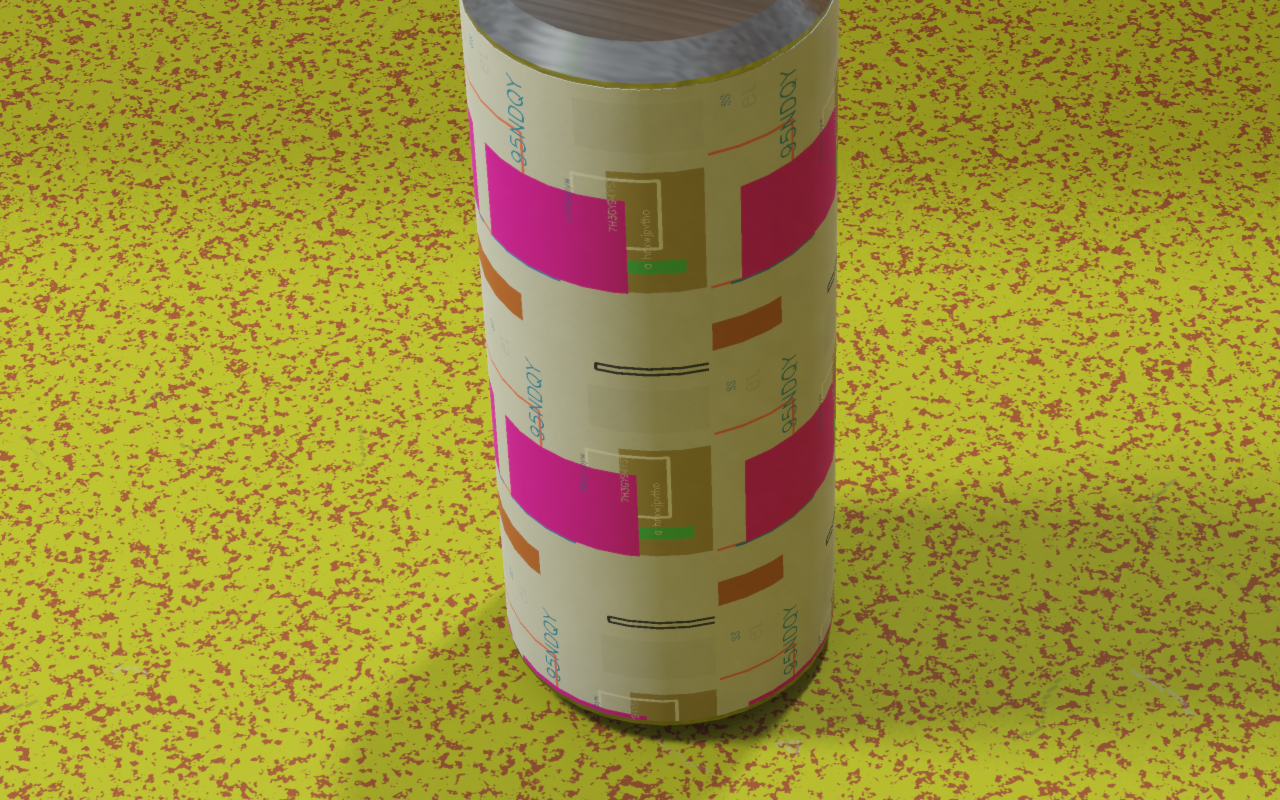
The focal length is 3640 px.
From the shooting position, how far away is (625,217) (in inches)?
19.81

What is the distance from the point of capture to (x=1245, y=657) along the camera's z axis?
0.584 metres

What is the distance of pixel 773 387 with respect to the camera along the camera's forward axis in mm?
532

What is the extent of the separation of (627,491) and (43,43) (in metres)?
0.230

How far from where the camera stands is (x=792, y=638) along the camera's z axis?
570 millimetres

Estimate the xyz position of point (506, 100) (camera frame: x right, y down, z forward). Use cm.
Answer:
(-1.8, -4.1, 50.0)

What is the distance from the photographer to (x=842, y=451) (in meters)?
0.623

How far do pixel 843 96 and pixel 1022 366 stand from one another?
8.4cm

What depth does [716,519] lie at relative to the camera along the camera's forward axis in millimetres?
543

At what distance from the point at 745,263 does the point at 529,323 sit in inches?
1.36

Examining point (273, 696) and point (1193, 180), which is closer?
point (273, 696)

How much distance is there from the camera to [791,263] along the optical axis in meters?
0.519

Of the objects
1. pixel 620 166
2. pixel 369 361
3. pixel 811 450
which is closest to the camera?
pixel 620 166

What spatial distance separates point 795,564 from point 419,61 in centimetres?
18.8

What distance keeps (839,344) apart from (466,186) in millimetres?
83

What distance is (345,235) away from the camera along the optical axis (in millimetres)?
671

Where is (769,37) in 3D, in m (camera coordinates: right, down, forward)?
(0.018, -0.049, 0.492)

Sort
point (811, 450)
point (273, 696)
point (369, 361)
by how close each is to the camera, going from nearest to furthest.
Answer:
point (811, 450)
point (273, 696)
point (369, 361)

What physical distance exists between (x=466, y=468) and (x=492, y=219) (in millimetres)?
109

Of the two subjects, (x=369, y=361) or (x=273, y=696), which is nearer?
(x=273, y=696)

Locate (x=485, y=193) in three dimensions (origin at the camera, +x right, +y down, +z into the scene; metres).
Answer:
(-0.022, -0.030, 0.520)

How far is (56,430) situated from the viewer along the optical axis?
633 millimetres
